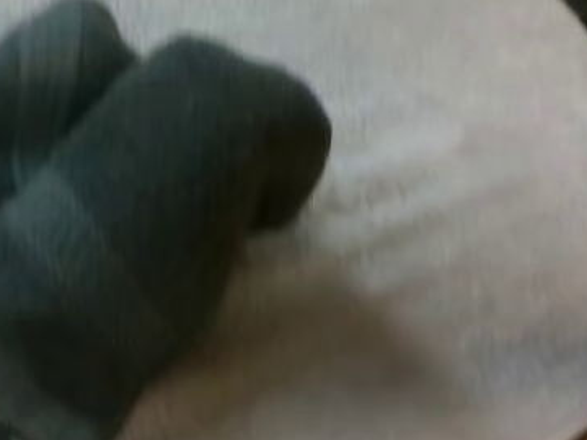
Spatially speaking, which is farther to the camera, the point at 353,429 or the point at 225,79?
the point at 353,429

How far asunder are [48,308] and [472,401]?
0.737 ft

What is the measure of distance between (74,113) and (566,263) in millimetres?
301

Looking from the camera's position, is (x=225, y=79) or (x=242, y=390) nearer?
(x=225, y=79)

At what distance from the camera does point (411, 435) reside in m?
0.452

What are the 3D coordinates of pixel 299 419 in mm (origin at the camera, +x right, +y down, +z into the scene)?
(2, 86, 427)

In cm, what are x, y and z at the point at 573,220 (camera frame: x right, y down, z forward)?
(16.5, 0.1, 59.5)

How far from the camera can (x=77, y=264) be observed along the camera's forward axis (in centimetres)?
34.5

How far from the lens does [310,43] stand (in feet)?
1.874

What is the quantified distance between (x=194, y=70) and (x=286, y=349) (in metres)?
0.143

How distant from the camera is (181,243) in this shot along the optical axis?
35.7 centimetres

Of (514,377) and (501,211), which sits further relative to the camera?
(501,211)

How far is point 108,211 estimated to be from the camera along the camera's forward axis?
0.348 meters

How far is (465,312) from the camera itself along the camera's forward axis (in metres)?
0.512

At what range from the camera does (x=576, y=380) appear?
20.62 inches

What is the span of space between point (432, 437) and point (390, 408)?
0.079 ft

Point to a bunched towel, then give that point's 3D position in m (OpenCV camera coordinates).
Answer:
(105,233), at (-0.066, 0.005, 0.347)

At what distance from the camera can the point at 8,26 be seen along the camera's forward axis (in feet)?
1.553
